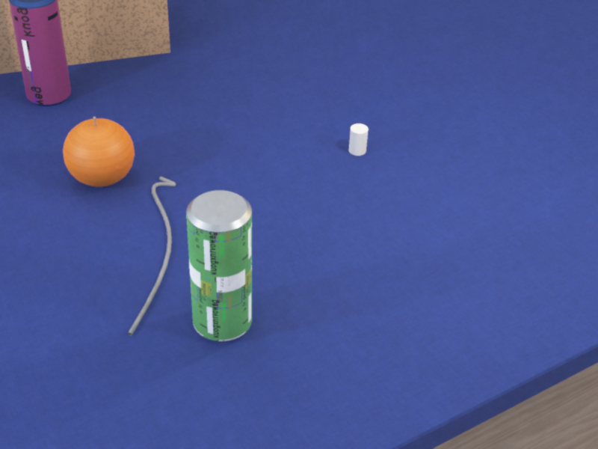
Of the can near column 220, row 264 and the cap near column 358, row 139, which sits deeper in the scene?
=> cap
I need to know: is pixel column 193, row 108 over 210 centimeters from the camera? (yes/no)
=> no
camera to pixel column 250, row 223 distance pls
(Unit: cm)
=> 74.1
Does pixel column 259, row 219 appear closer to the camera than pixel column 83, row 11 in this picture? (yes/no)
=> yes
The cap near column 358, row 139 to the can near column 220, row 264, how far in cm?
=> 33.1
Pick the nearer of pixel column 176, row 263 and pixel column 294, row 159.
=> pixel column 176, row 263
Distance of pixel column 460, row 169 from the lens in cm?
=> 102.1
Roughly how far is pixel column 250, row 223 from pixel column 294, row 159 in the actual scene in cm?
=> 29.4
